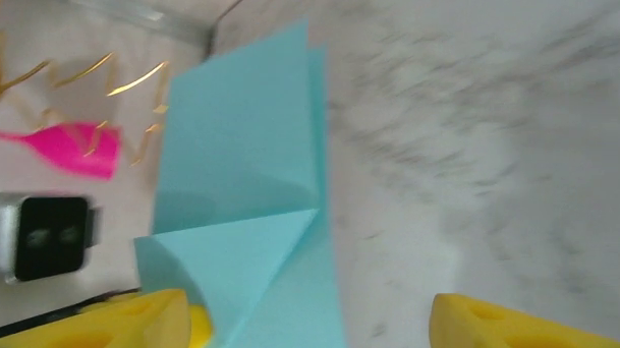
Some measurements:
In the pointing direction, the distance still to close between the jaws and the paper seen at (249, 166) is 0.102 meters.
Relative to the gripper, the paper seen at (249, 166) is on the left.
